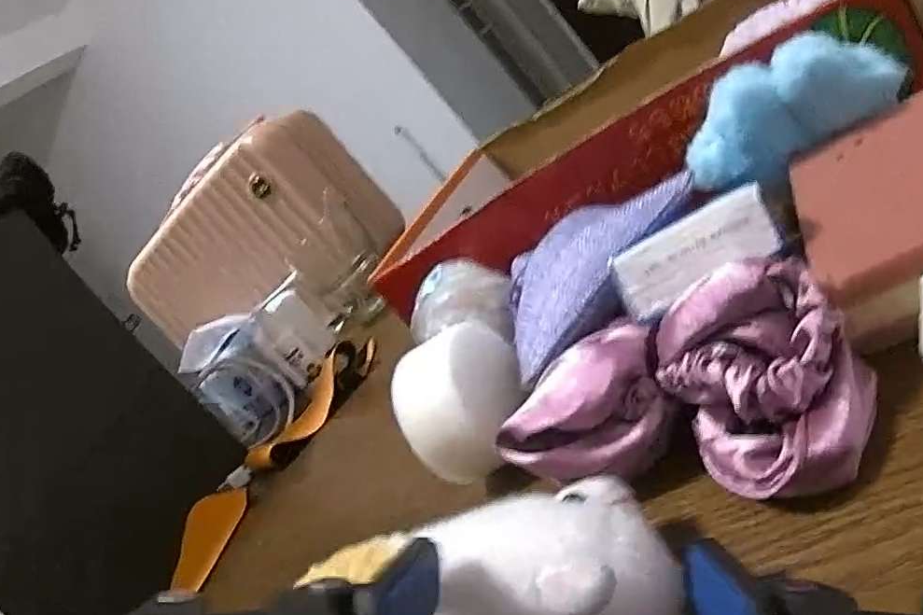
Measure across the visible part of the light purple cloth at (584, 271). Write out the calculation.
True size ≈ 8.9 cm
Opposite edges: (514, 333), (690, 179)
Size in the image = √((690 − 514)² + (333 − 179)²) = 234 px
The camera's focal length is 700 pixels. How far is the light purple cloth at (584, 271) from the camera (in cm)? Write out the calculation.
Depth = focal length × true size / size in the image = 700 × 8.9 / 234 = 26.6 cm
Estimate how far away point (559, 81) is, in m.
4.03
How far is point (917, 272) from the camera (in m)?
0.17
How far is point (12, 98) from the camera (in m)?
2.44
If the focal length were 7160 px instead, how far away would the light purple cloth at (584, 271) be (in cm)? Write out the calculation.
Depth = focal length × true size / size in the image = 7160 × 8.9 / 234 = 272.3 cm
